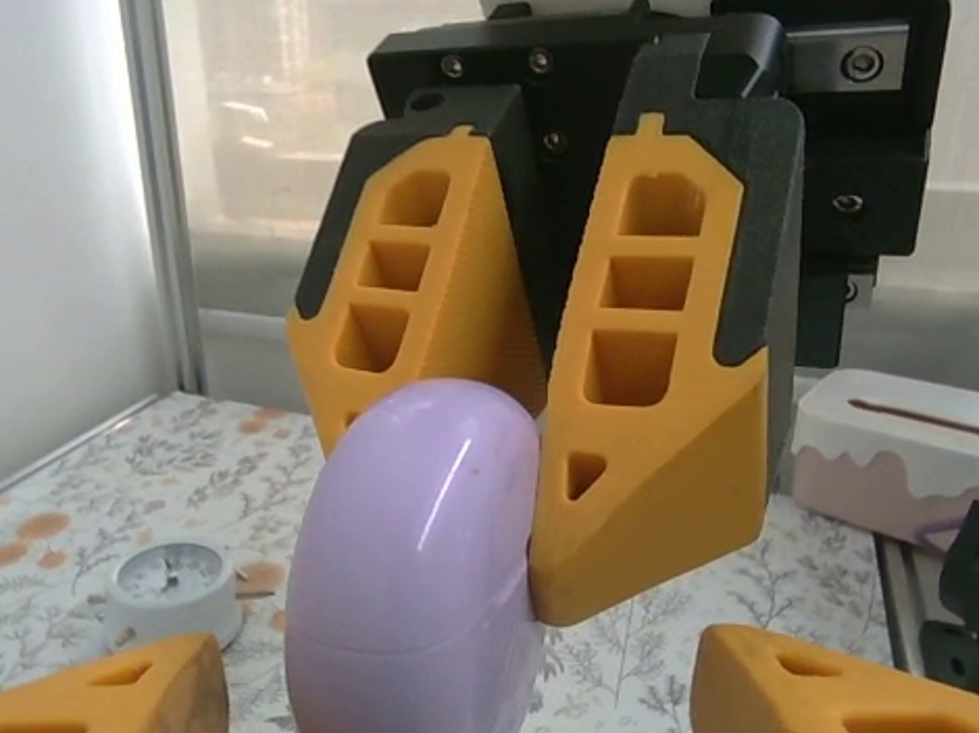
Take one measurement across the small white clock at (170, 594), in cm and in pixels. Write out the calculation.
Physical span ≈ 7.8 cm
Endpoints: (107, 594), (236, 594)
Apparent span = 236 - 107 = 129 px
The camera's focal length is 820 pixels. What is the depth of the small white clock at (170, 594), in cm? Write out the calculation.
Distance from the camera = focal length × physical span / apparent span = 820 × 7.8 / 129 = 49.6 cm
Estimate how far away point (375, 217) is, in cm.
12.9
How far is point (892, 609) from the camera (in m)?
0.560
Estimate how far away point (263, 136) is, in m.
0.886
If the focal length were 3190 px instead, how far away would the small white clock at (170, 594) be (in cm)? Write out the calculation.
Distance from the camera = focal length × physical span / apparent span = 3190 × 7.8 / 129 = 192.9 cm
